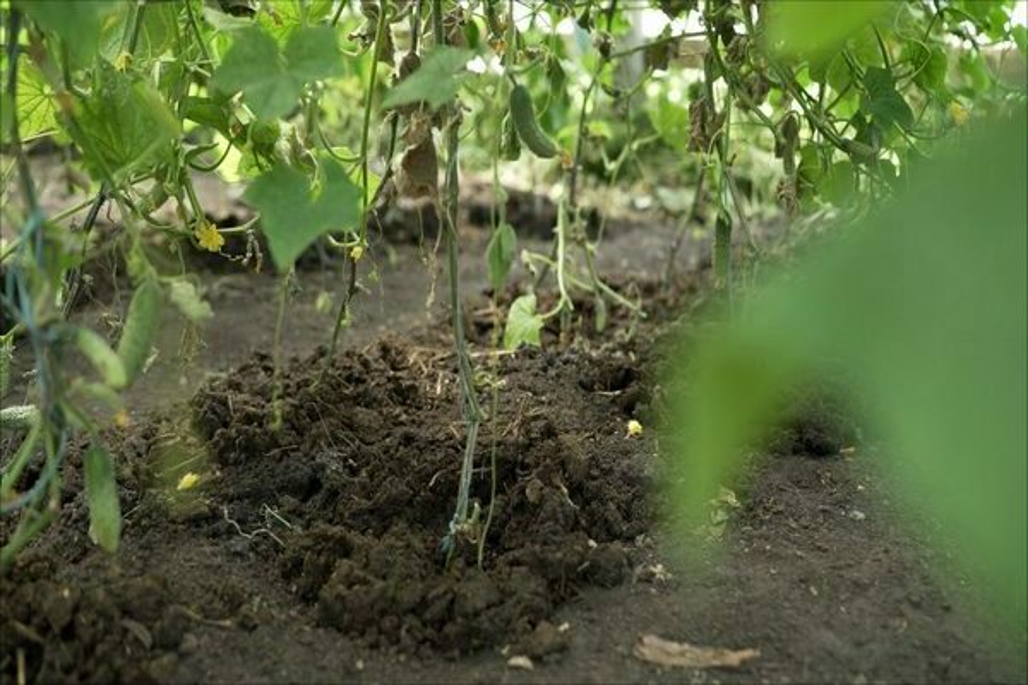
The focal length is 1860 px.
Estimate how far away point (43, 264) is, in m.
1.620
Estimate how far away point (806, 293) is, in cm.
118.1
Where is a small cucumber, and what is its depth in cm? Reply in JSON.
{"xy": [141, 327], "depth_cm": 167.9}
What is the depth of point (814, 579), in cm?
187.7
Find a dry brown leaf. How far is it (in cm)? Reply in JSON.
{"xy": [689, 655], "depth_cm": 175.9}
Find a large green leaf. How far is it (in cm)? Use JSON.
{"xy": [276, 67], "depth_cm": 166.1}
